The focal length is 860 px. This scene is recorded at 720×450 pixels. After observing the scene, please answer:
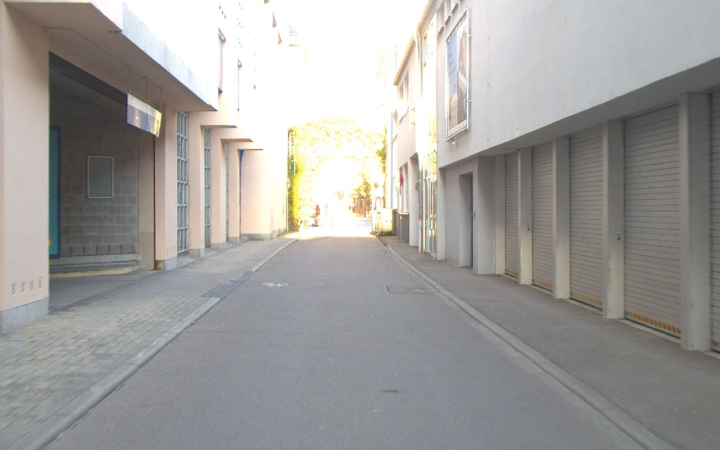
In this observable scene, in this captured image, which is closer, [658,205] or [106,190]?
[658,205]

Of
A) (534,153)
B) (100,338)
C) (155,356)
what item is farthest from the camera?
(534,153)

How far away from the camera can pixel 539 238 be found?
17.0m

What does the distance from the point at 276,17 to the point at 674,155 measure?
3398 centimetres

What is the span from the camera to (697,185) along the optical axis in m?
9.11

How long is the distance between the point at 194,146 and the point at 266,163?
14067mm

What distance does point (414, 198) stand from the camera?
3436 cm

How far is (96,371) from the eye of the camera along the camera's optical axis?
7.91m

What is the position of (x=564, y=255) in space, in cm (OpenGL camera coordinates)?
(343, -48, -1446)

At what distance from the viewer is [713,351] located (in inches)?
350

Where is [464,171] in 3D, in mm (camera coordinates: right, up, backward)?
(2679, 1303, -22029)

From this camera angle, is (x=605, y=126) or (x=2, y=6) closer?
(x=2, y=6)

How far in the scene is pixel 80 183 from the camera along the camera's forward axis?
60.2 feet

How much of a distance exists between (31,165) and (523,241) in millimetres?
9752

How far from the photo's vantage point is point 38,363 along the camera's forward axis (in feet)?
26.8

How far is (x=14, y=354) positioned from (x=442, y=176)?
1796cm

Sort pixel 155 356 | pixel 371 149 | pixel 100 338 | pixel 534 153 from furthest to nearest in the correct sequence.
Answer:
pixel 371 149 → pixel 534 153 → pixel 100 338 → pixel 155 356

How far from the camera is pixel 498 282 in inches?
675

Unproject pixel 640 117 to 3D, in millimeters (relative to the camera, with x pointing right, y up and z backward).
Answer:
(3696, 1355, -11297)

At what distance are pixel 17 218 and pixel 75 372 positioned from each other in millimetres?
3137

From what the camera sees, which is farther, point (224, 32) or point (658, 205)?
point (224, 32)

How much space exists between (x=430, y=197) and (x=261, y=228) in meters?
12.8

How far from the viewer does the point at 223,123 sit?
24.5 meters
